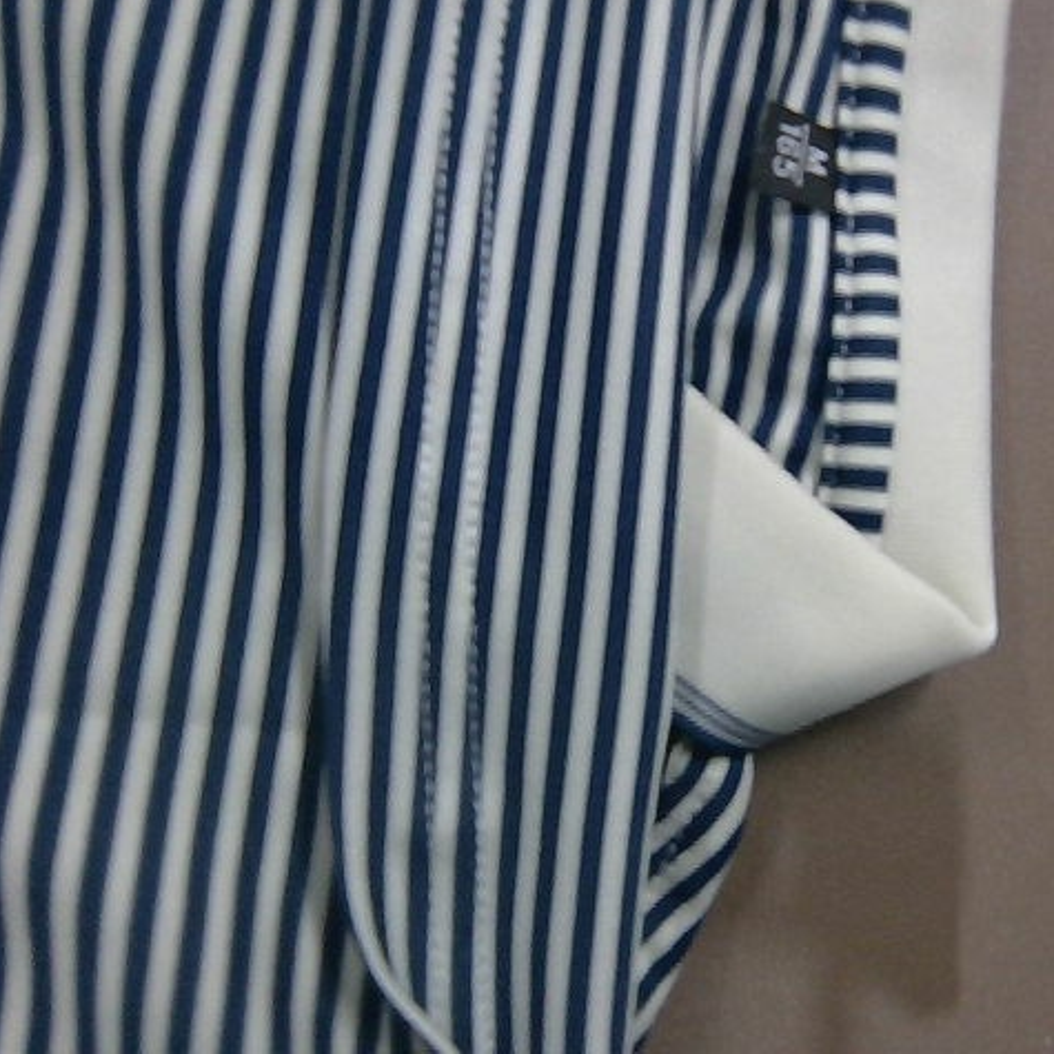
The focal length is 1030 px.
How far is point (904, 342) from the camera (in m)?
0.158
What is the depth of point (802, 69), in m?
0.159
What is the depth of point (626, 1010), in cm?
14.3
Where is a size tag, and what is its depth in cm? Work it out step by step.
Location: (793, 147)
Endpoints: (790, 203), (803, 117)
Apparent size = √((803 − 790)² + (203 − 117)²) = 87 px
Actual size ≈ 1.4 cm
Depth = focal length × actual size / apparent size = 1030 × 1.4 / 87 = 16.6 cm
